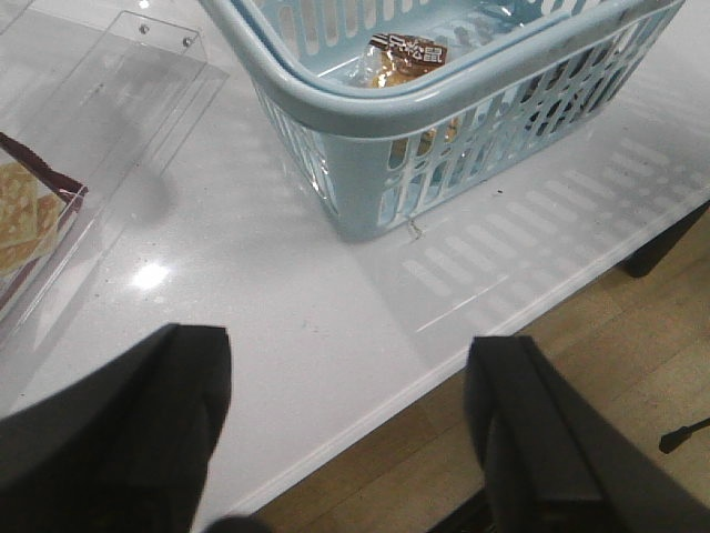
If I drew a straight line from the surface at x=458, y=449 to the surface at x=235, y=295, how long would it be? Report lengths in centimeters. 85.6 cm
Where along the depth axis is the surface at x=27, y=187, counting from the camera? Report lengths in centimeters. 37.1 cm
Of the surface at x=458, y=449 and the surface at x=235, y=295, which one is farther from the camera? the surface at x=458, y=449
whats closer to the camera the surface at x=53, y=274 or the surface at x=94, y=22 the surface at x=53, y=274
